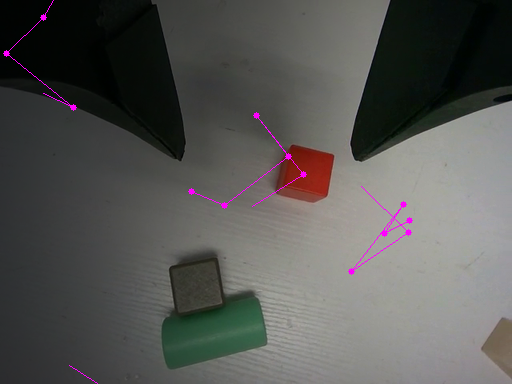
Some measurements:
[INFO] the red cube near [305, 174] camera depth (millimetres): 203
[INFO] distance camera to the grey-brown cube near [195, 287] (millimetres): 184
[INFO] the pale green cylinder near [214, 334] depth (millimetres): 182
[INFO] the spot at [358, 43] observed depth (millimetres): 260
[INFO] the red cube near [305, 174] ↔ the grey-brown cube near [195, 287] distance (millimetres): 97
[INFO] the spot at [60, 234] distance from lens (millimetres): 207
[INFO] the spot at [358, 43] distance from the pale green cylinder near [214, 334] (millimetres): 246
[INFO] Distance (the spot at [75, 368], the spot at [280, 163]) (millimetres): 191
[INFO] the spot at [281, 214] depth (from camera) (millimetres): 226
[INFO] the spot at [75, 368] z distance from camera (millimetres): 194
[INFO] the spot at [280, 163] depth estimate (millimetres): 233
